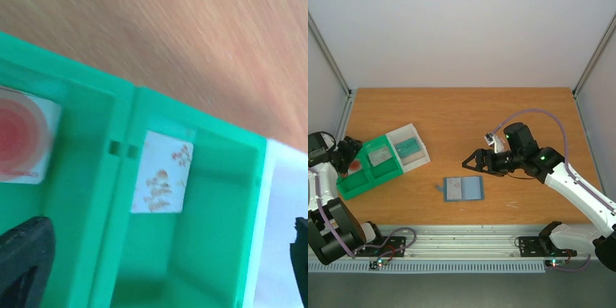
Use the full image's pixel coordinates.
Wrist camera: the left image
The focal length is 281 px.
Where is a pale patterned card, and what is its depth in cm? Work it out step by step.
Pixel: (161, 172)
Opposite edges: (155, 213), (170, 137)
Apparent span = sqrt((170 - 155)^2 + (213 - 137)^2) = 77 px
True span ≈ 6.6 cm
Distance = focal length * true span / apparent span = 281 * 6.6 / 77 = 24.1 cm
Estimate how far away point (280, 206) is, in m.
0.312
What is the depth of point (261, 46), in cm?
34.2
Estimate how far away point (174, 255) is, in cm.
25.2
